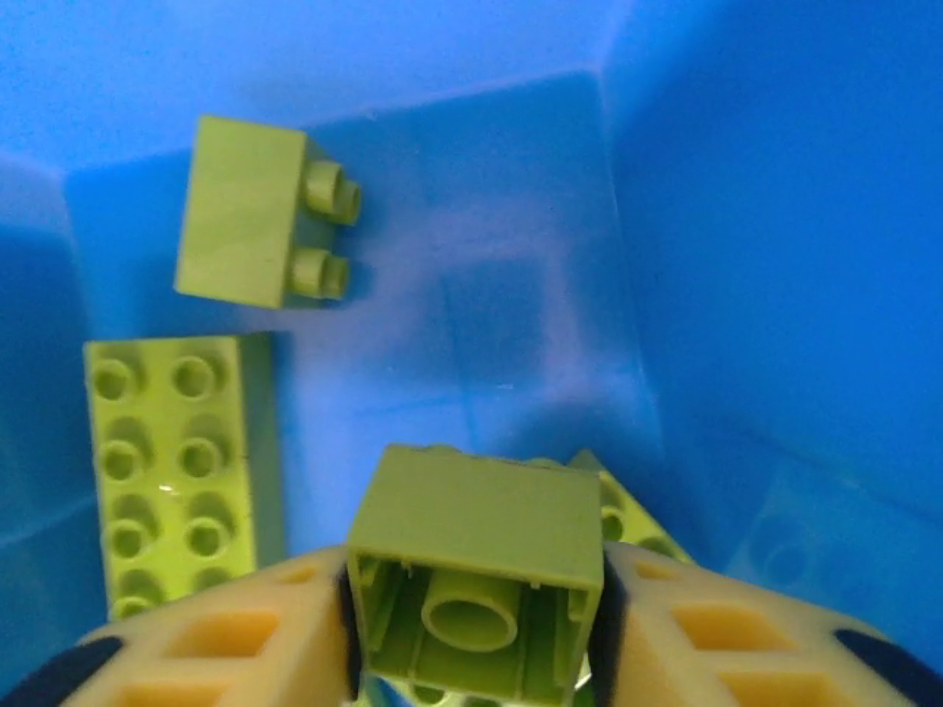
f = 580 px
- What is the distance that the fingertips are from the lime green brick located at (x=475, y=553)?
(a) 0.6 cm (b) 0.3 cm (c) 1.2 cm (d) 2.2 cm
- (d) 2.2 cm
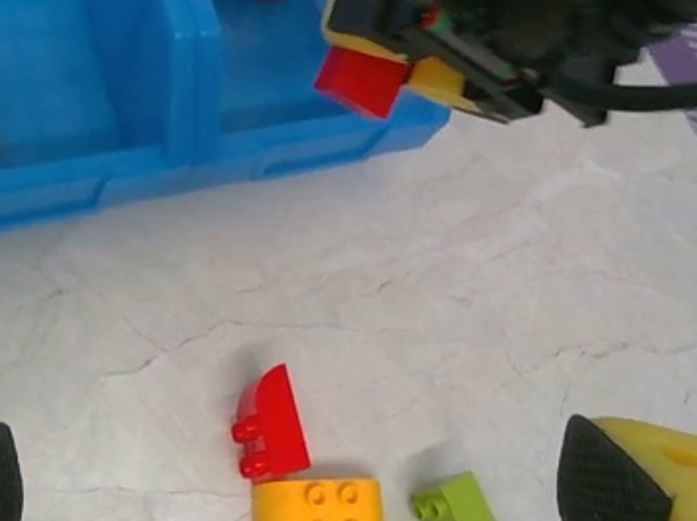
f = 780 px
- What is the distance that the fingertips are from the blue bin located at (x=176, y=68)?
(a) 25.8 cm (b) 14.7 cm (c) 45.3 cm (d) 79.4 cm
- (a) 25.8 cm
